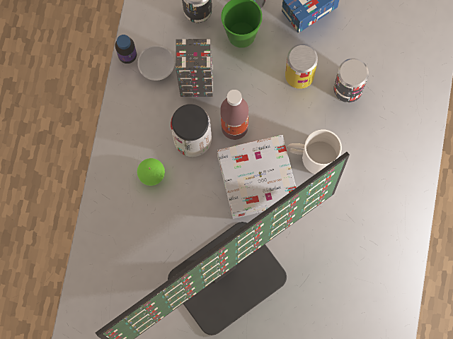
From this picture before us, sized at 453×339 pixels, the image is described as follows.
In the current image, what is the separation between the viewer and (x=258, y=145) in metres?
2.413

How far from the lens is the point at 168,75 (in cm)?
249.8

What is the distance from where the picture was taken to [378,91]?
2.509 meters

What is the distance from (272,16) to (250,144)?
0.333m

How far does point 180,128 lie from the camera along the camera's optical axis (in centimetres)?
234.3

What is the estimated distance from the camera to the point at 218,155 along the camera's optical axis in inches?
95.12

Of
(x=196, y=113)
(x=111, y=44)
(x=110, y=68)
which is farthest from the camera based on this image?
(x=111, y=44)

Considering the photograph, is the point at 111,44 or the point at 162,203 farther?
the point at 111,44

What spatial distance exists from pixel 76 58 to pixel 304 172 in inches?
46.92

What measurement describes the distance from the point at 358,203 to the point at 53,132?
1.238 meters

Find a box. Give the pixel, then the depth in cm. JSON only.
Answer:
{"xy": [255, 174], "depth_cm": 239.7}

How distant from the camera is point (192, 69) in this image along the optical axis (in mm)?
2322

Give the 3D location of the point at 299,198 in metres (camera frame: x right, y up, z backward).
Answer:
(0.135, -0.053, -2.050)

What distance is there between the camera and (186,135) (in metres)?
2.339

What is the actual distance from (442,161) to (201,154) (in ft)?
3.645

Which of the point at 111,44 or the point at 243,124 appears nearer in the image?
the point at 243,124

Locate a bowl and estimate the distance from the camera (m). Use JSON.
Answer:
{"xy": [156, 63], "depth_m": 2.526}

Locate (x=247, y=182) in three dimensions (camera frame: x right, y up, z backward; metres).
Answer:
(0.045, -0.028, -2.394)

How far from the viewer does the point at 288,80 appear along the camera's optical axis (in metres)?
2.490
